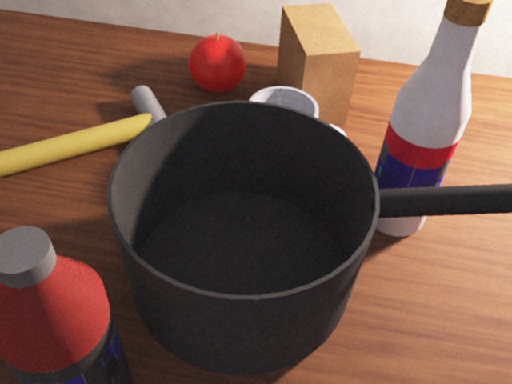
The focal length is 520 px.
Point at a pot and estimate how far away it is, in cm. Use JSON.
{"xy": [254, 230], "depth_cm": 49.8}
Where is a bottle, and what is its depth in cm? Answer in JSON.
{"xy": [431, 110], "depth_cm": 40.1}
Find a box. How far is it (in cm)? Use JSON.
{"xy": [318, 58], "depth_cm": 54.3}
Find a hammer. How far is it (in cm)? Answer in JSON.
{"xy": [85, 138], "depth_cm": 54.9}
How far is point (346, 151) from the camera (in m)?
0.429
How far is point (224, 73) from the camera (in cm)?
61.1
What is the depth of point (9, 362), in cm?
29.1
